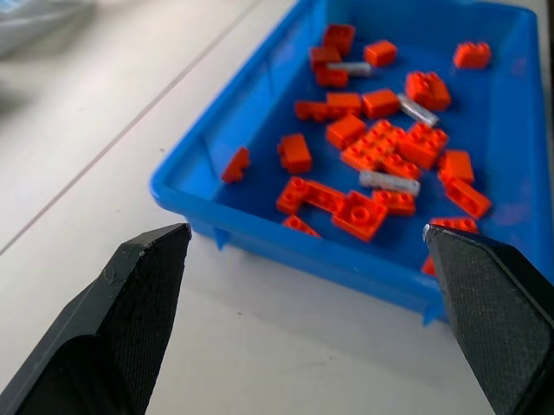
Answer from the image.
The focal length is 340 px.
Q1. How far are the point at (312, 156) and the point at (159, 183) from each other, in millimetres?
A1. 136

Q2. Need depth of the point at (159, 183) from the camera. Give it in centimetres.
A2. 20.4

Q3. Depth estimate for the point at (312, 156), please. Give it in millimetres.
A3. 291

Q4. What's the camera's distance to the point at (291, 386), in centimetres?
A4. 19.1

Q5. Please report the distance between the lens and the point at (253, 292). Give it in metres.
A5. 0.224

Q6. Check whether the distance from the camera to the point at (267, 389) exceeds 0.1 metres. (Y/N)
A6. Y

